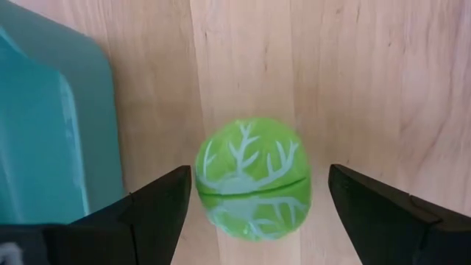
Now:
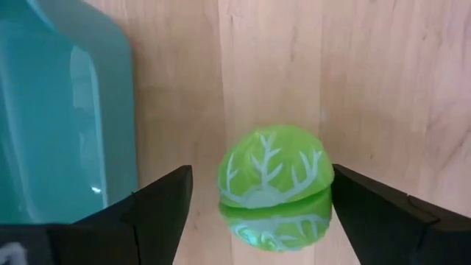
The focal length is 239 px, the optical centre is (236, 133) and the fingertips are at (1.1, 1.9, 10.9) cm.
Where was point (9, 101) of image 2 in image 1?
out of view
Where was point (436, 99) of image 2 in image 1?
[405, 102]
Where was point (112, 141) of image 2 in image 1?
[93, 155]
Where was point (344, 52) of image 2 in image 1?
[314, 60]
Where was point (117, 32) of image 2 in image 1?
[97, 53]
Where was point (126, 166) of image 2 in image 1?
[109, 177]
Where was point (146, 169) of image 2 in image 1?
[132, 180]
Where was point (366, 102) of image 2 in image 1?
[339, 107]
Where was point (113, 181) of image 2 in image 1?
[96, 190]
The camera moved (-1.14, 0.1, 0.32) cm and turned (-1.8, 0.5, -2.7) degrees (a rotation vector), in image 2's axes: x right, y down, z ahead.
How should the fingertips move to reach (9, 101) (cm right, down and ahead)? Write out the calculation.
Same point in image 1: out of view, so can't triangulate
Estimated depth: about 13.7 cm
Right of the camera = (x - centre x) * depth / focal length = (9 - 236) * 13.7 / 239 = -13.0 cm
Down from the camera = (y - centre y) * depth / focal length = (101 - 133) * 13.7 / 239 = -1.8 cm
From the fingertips = (right, down, depth) - fingertips = (-13.0, -1.8, 13.7) - (1.1, 1.9, 10.9) = (-14.1, -3.7, 2.8) cm
Would the fingertips close on that exact spot? no
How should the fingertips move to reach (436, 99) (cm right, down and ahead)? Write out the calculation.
Same point in image 1: (405, 102)
Lens distortion: small
With the camera's turn undone = (405, 102) rotated by (1.8, -0.5, 2.7) degrees = (404, 102)
Shift in x = 404 - 436 = -32 px
Pixels from centre = 404 - 236 = 168 px
Depth = (focal length * move right - pixels from centre * move ahead) / shift = (239 * (-1.14) - 168 * 0.32) / (-32) = (-272.46 - 53.76) / (-32) = -326.22 / (-32) = 10.2 cm
Right of the camera = (x - centre x) * depth / focal length = (436 - 236) * 10.2 / 239 = 8.5 cm
Down from the camera = (y - centre y) * depth / focal length = (99 - 133) * 10.2 / 239 = -1.5 cm
From the fingertips = (right, down, depth) - fingertips = (8.5, -1.5, 10.2) - (1.1, 1.9, 10.9) = (7.4, -3.4, -0.7) cm
Would the fingertips close on that exact spot? no
